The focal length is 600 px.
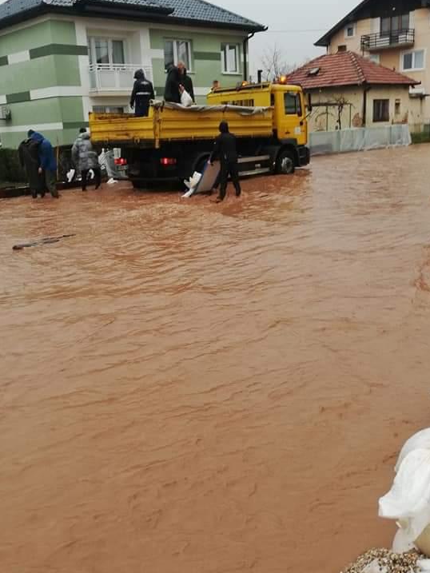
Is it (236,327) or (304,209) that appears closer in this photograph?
(236,327)

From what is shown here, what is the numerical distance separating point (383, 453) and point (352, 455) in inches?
7.0

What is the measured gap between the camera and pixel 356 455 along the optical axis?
135 inches

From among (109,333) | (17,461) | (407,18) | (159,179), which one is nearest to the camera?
(17,461)

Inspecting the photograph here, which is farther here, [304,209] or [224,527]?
[304,209]

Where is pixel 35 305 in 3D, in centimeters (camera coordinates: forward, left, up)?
(641, 194, -21)

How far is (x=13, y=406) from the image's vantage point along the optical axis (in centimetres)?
418

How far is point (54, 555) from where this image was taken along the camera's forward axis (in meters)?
2.74

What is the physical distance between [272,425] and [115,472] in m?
1.03

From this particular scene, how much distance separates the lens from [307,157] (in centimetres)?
1780

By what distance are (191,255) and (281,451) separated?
5.17 m

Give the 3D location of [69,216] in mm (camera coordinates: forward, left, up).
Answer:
(12685, 3132, 1511)

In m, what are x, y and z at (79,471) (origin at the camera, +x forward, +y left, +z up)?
(3.38, 0.77, -1.04)

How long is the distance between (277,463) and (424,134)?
110 feet

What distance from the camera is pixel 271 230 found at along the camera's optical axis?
986 centimetres

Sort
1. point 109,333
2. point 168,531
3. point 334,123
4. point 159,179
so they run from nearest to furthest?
point 168,531
point 109,333
point 159,179
point 334,123

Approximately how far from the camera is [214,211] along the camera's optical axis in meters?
12.0

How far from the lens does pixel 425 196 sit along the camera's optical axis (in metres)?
12.9

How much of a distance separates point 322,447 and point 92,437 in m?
1.41

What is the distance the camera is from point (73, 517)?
300cm

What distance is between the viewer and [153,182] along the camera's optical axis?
15.2 meters

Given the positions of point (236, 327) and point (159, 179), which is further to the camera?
point (159, 179)

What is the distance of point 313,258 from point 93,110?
16.2m
